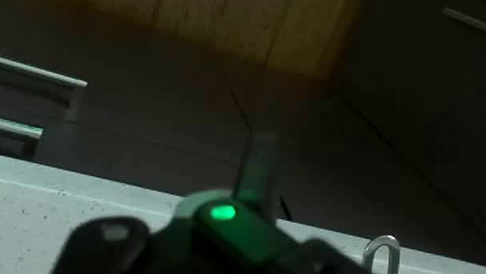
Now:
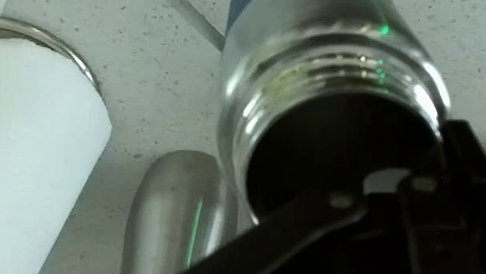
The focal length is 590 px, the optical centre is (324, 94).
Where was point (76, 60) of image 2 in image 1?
out of view
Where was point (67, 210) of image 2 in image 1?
out of view
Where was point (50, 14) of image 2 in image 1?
out of view
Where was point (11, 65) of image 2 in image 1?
out of view
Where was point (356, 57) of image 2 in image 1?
out of view
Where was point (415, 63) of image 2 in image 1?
out of view
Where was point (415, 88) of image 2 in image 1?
out of view
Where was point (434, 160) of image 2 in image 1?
on the gripper
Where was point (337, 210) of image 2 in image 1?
on the gripper
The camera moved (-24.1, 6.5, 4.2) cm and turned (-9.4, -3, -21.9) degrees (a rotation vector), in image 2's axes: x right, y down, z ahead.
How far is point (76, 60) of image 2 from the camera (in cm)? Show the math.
Same point in image 1: out of view, so can't triangulate
Depth ≈ 42.9 cm
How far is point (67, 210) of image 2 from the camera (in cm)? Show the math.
Same point in image 1: out of view, so can't triangulate
Depth ≈ 37.9 cm
